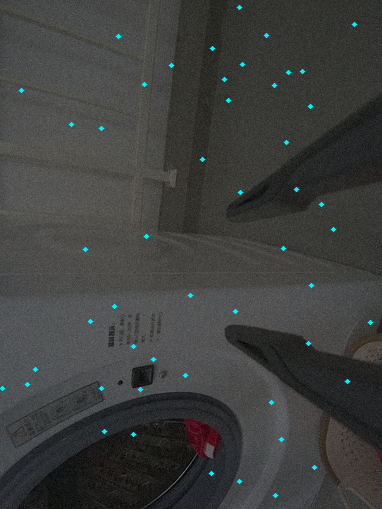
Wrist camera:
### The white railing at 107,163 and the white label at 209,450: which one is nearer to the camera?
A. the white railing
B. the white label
B

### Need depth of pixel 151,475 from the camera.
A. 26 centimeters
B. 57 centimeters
B

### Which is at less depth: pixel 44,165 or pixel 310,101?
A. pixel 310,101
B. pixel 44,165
A

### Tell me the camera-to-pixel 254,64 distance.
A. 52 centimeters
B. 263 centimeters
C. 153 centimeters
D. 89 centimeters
D

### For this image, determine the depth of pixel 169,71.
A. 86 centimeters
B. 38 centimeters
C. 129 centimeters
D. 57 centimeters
C

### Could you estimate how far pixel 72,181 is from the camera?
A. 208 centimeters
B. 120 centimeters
B

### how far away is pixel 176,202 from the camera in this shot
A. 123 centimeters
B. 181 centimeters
A

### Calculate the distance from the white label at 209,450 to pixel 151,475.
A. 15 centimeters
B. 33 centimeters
B

